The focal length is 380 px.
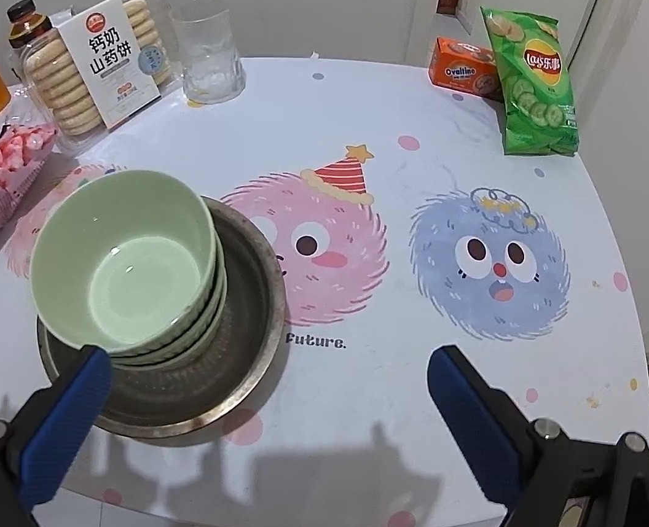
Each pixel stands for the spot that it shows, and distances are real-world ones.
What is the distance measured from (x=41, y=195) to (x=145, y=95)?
0.18m

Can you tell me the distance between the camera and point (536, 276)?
335 mm

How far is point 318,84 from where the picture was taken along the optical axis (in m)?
0.45

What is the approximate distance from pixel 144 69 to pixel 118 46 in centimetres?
5.0

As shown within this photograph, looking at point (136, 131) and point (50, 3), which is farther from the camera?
point (50, 3)

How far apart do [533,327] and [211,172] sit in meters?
0.35

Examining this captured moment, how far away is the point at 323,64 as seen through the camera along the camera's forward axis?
0.47 metres

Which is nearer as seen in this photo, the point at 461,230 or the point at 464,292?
the point at 464,292

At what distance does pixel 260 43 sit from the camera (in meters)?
0.99

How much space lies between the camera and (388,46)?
3.319 ft

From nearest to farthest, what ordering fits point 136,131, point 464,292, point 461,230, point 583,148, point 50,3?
1. point 464,292
2. point 461,230
3. point 136,131
4. point 50,3
5. point 583,148

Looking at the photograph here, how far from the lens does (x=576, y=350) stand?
11.84 inches

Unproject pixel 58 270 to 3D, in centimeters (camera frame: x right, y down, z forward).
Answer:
(-16.6, 0.7, 19.5)

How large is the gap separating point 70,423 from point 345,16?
113.8 centimetres

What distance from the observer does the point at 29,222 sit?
12.52 inches

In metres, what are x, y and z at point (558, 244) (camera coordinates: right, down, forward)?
(0.258, -0.017, 0.356)

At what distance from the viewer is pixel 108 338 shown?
20.4cm

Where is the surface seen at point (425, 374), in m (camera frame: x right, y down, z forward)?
(0.082, 0.088, 0.285)

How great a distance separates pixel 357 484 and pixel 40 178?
1.501 feet

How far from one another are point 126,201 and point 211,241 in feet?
0.27

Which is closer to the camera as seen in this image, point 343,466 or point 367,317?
point 343,466

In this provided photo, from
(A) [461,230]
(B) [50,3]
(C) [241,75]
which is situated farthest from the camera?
(B) [50,3]

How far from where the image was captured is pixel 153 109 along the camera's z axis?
16.16 inches
